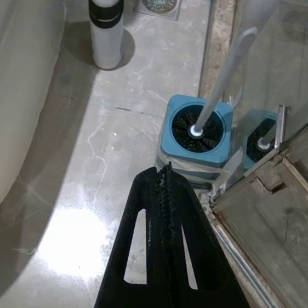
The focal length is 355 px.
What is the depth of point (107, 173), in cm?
69.2
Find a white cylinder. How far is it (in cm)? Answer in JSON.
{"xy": [107, 32], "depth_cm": 63.0}
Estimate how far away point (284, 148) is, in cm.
33.8
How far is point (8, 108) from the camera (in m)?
0.55
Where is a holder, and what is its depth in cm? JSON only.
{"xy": [197, 131], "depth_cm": 53.2}
